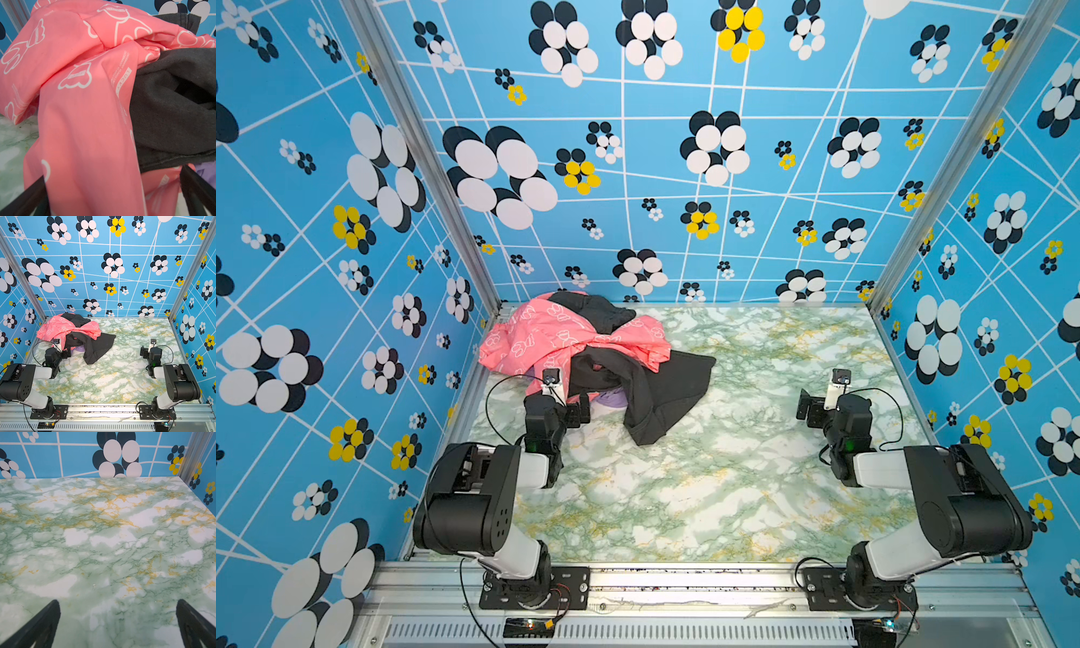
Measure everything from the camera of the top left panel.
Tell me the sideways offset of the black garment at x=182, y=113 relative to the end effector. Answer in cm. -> right 6.2 centimeters
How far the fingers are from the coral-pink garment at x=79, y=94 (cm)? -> 6.2 centimeters
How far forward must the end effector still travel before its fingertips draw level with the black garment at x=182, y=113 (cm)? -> 3.7 centimeters
